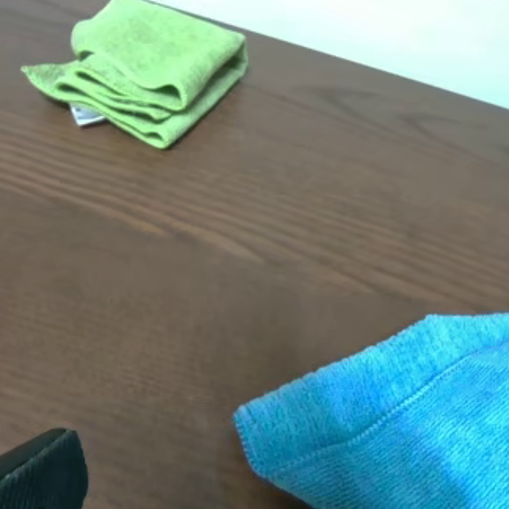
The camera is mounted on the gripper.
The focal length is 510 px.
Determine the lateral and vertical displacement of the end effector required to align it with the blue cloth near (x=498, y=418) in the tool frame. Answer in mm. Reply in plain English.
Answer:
Shift 88 millimetres right and 94 millimetres down.
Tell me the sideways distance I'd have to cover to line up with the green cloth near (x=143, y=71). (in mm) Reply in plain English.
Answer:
Roughly 129 millimetres left.
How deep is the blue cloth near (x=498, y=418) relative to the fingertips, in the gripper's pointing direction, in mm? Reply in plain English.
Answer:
I'd say 117 millimetres.
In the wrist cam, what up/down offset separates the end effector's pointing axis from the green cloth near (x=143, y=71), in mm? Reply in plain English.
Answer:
That's 44 millimetres up, gripper frame.
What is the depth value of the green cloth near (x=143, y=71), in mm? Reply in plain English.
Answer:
382 millimetres from the camera.
